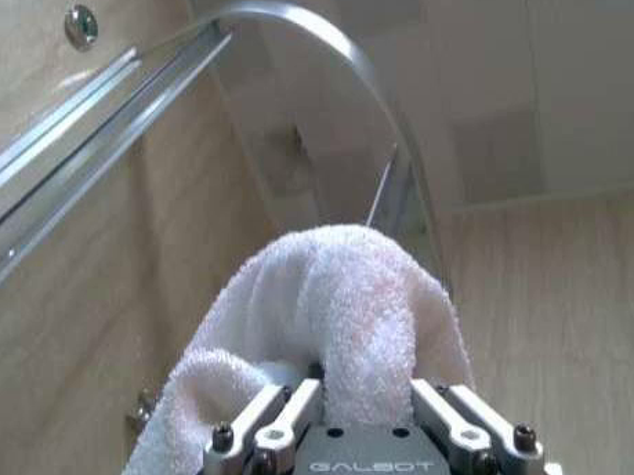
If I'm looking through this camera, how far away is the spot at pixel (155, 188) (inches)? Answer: Looks like 59.9 in.
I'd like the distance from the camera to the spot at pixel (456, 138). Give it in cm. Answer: The camera is 153.7 cm from the spot at pixel (456, 138).
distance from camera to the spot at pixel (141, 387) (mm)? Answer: The spot at pixel (141, 387) sits about 1416 mm away.
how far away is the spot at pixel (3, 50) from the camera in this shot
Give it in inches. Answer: Approximately 45.2 in.
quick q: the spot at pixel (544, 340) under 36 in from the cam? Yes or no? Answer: No.
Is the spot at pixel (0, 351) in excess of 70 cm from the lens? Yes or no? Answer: Yes.
